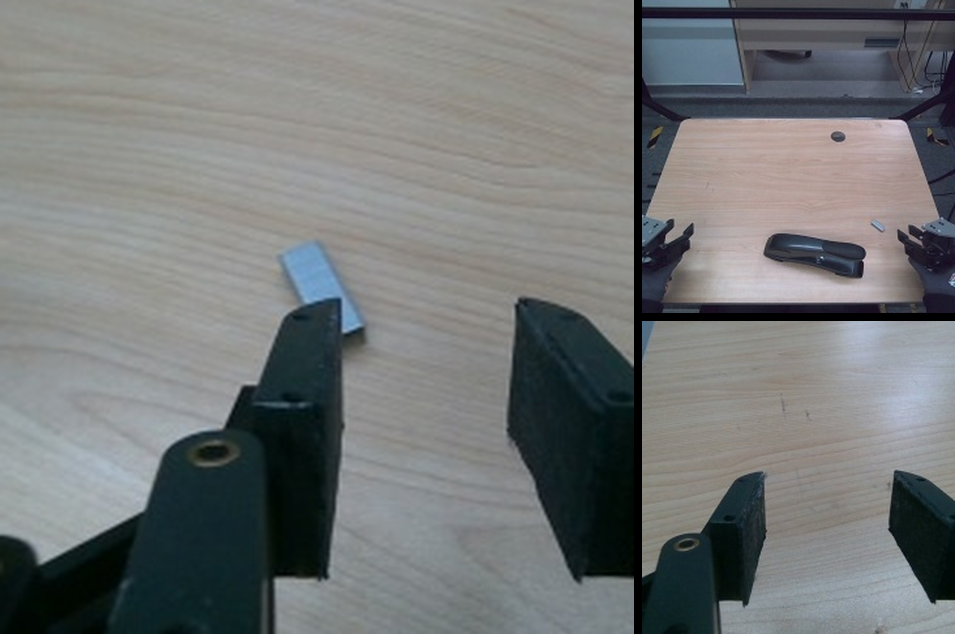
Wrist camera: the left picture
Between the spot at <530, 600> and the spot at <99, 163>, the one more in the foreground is the spot at <530, 600>.
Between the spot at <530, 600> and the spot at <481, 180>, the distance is 5.2 in.
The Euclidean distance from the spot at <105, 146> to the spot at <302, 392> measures 7.6 in.
